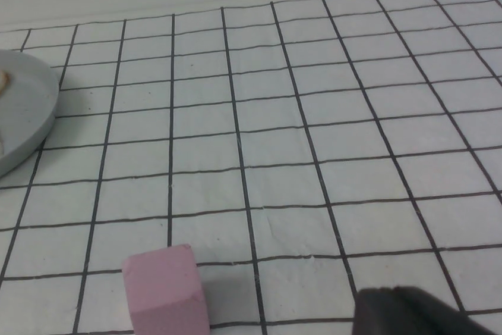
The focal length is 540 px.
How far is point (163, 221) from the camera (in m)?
0.33
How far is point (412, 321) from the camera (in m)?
0.10
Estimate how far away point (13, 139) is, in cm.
40.7
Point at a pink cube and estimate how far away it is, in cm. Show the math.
Position in the image: (166, 298)
Endpoints: (128, 307), (202, 289)
Span in pixels = √((202 − 128)² + (307 − 289)²) = 76 px
True span ≈ 3.4 cm
Distance = focal length × true span / span in pixels = 540 × 3.4 / 76 = 24.2 cm
